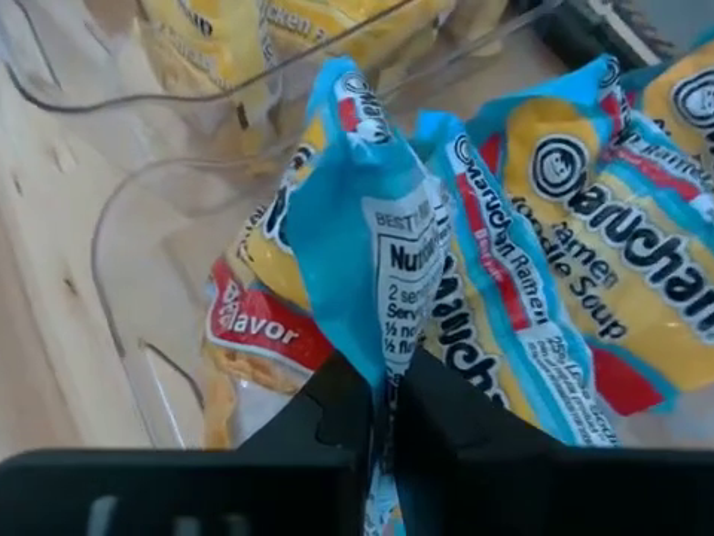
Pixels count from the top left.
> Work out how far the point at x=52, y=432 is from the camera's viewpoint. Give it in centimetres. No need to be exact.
It's roughly 23 centimetres from the lens.
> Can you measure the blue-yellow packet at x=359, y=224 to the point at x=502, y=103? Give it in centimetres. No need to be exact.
Somewhere around 13 centimetres.
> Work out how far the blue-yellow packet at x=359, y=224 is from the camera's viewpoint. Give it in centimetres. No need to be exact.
Approximately 8 centimetres.
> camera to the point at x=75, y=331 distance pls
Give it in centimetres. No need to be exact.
Estimated at 25 centimetres.
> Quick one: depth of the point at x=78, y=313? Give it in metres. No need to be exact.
Around 0.25 metres.
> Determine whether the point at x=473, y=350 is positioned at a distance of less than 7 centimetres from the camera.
no
